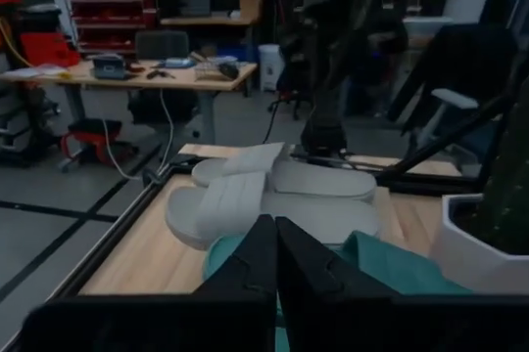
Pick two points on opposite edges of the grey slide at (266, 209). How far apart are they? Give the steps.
Physical size ≈ 24.3 cm
Edge pixels: (165, 213), (370, 206)
Apparent size = √((370 − 165)² + (213 − 206)²) = 205 px
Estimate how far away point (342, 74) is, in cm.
45.4
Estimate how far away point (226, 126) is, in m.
3.703
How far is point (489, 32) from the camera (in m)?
1.963
